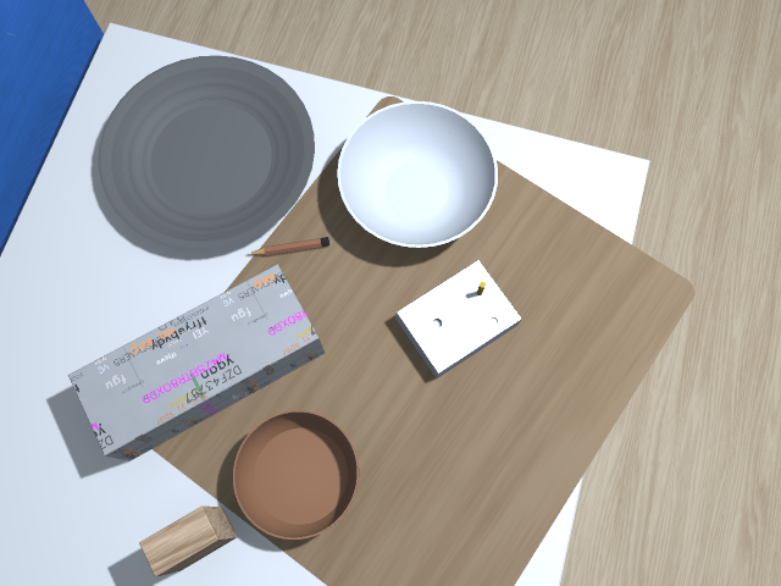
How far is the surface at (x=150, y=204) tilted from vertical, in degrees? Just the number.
68
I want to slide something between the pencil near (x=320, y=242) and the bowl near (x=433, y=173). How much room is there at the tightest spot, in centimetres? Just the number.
4.2
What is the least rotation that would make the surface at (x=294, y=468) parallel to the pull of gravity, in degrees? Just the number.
90
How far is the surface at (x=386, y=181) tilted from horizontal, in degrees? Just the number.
5
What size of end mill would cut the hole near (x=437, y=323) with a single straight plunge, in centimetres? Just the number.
1.0
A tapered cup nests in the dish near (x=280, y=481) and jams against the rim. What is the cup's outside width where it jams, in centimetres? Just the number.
11.2
